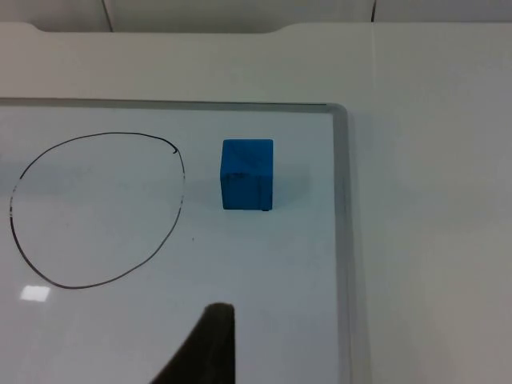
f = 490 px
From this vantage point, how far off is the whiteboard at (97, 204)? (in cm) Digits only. 49.9
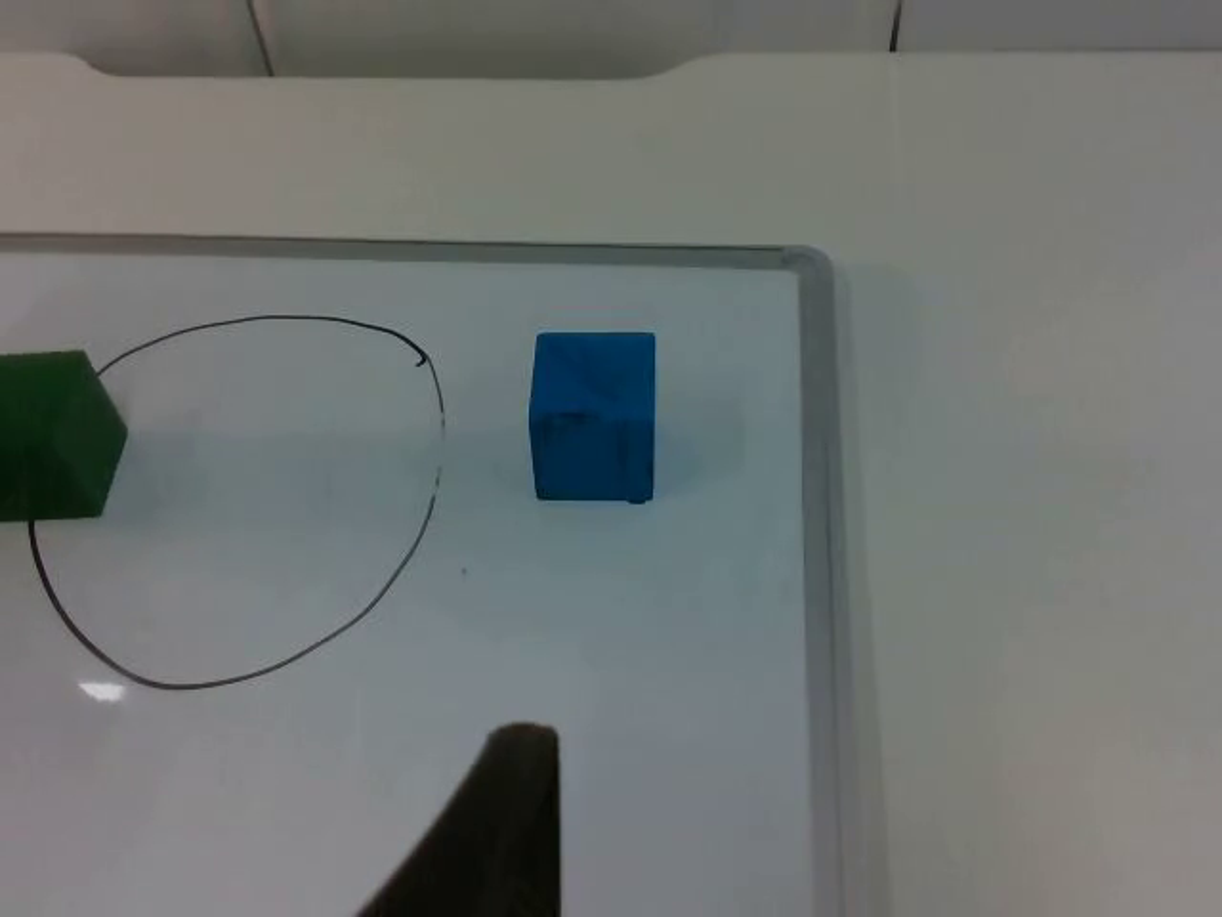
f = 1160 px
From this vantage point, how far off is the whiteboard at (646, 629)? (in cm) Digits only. 44.2
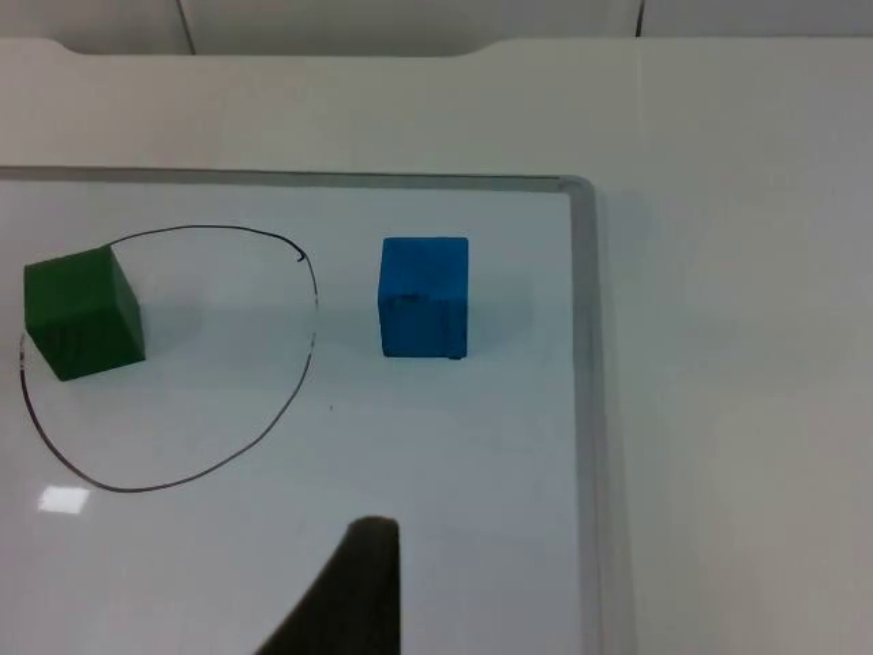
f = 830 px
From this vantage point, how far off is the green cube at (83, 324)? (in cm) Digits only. 45.4
